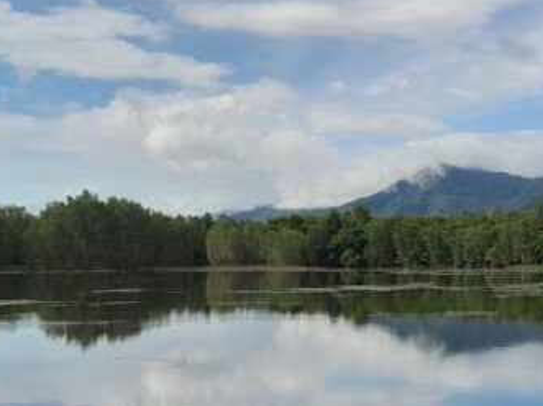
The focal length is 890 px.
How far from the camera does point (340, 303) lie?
185ft

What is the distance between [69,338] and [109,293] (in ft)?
122

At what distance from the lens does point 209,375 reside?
25.1 m

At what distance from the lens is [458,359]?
28.2 m

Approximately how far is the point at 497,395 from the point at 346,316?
23996 millimetres

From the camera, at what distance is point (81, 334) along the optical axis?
3630 cm

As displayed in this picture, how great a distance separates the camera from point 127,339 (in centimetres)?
3467

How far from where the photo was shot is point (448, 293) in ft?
221

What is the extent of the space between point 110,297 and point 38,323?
81.3 ft

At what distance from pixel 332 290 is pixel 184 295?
13.8m

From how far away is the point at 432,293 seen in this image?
6747cm

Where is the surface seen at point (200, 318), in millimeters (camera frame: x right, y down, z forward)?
(-3527, 5887, 45457)

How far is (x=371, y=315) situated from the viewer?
151 feet

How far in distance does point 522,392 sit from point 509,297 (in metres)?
41.2

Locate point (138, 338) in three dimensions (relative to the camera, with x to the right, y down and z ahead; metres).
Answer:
(-5.17, 5.34, 35.39)

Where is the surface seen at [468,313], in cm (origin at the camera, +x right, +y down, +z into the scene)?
(1043, 587, 4630)

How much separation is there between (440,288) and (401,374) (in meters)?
51.9

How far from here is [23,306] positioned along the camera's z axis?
5417cm
